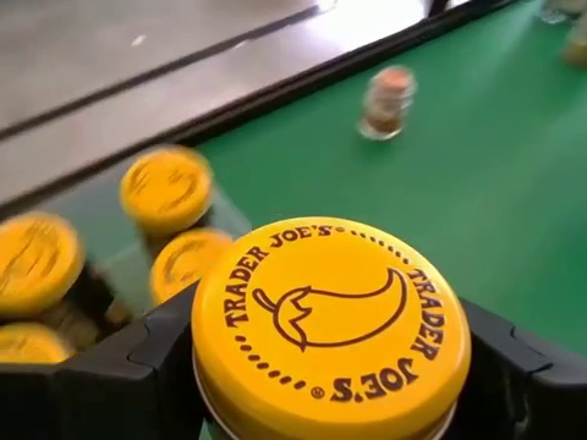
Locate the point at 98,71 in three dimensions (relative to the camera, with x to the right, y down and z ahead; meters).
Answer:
(-0.842, -0.641, 1.649)

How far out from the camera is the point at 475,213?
1.207ft

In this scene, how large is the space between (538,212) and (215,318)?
388 millimetres

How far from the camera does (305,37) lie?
1.89 metres

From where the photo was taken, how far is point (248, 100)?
0.41 metres

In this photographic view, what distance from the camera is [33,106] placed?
1.50m

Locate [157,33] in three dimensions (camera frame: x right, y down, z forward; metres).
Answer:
(-0.644, -0.879, 1.826)

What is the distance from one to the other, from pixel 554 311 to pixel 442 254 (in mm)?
92

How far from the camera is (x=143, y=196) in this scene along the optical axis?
21.0 cm

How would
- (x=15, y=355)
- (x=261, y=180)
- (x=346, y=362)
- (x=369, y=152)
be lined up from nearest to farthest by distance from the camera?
1. (x=346, y=362)
2. (x=15, y=355)
3. (x=261, y=180)
4. (x=369, y=152)

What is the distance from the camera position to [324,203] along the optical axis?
0.36m

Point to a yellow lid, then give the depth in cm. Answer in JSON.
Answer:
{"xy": [329, 320], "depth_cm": 6.7}

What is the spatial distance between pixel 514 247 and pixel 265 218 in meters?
0.21

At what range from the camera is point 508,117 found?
0.44 metres

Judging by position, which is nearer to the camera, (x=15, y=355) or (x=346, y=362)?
(x=346, y=362)

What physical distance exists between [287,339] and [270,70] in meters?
1.81

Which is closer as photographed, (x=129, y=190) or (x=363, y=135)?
(x=129, y=190)

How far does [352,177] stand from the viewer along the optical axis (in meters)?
0.38
